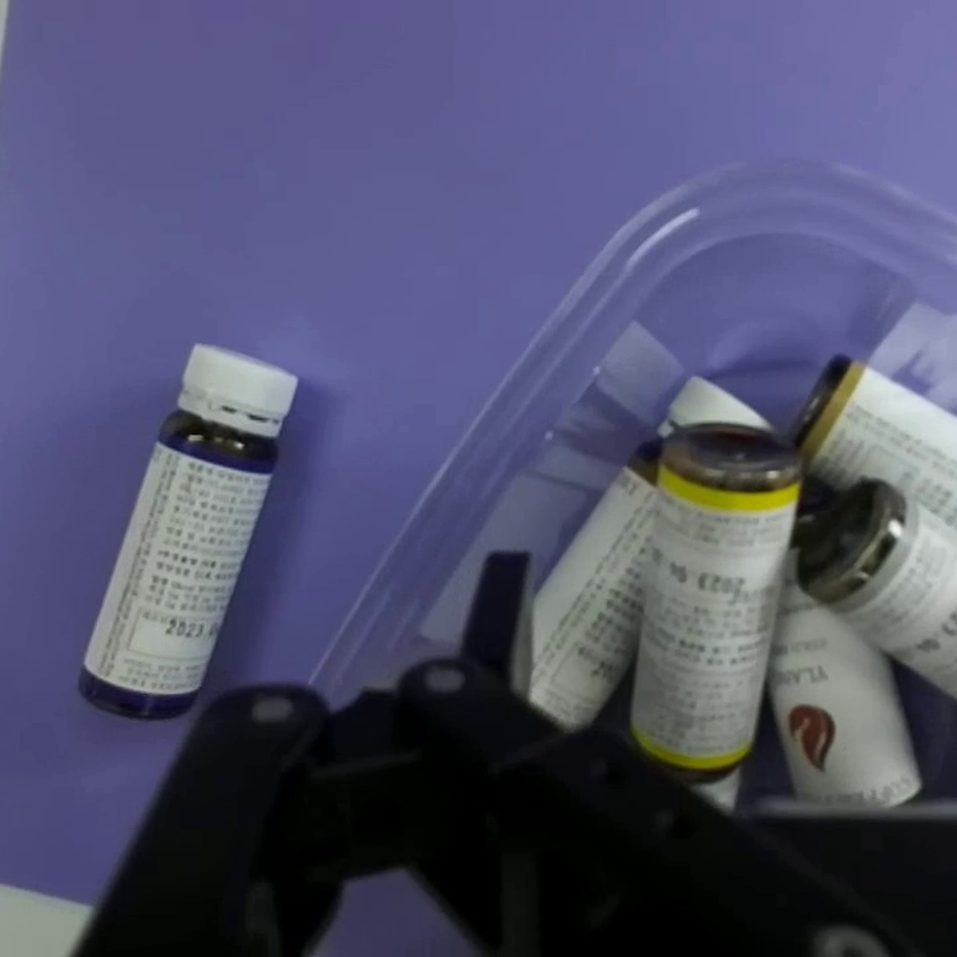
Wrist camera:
<question>How much length does the bottle at 213,453 have?</question>
<answer>7.8 cm</answer>
